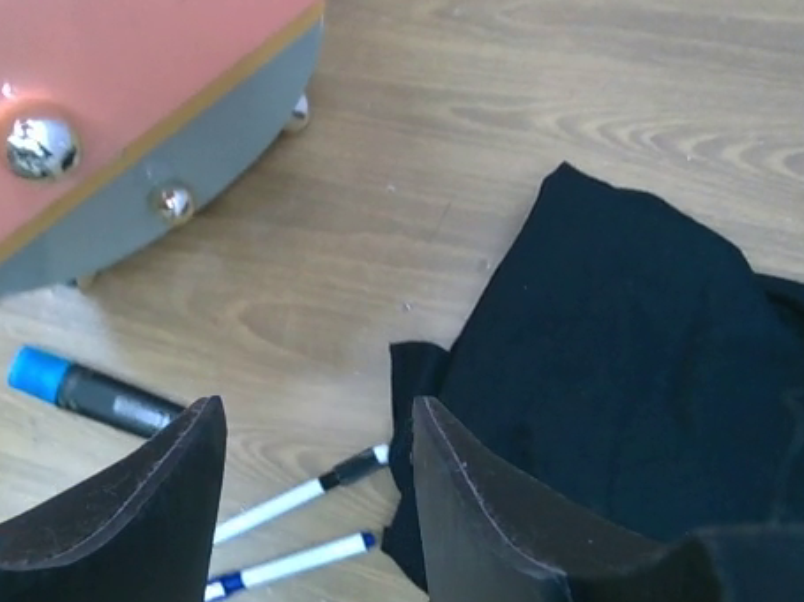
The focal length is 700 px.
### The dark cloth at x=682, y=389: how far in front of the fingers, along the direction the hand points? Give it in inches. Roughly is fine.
roughly 4 in

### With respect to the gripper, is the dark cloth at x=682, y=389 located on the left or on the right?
right

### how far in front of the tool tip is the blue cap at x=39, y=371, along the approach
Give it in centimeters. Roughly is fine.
roughly 15 cm

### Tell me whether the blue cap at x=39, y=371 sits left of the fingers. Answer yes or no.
yes

